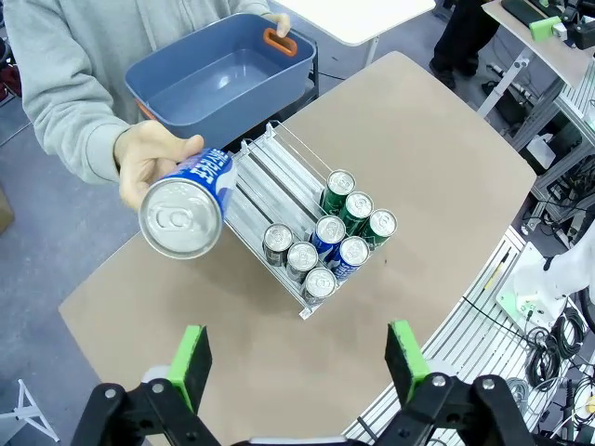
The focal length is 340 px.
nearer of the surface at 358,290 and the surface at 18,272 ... The surface at 358,290.
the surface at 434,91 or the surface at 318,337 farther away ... The surface at 434,91.
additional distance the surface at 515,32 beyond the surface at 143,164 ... 79 centimetres.
